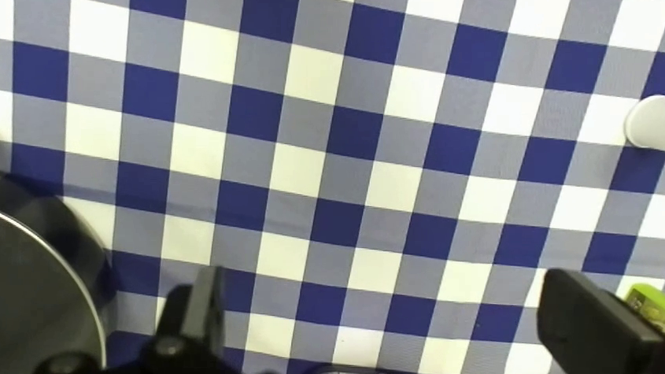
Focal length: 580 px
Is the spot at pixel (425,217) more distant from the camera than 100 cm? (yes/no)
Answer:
No.
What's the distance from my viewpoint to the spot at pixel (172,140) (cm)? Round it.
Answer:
48 cm.
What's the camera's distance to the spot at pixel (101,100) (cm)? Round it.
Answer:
46 cm.
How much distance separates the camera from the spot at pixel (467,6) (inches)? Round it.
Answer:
19 in.
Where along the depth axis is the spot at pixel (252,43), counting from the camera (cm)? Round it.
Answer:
47 cm.
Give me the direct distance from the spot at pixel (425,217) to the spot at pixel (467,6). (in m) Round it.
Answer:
0.18 m.
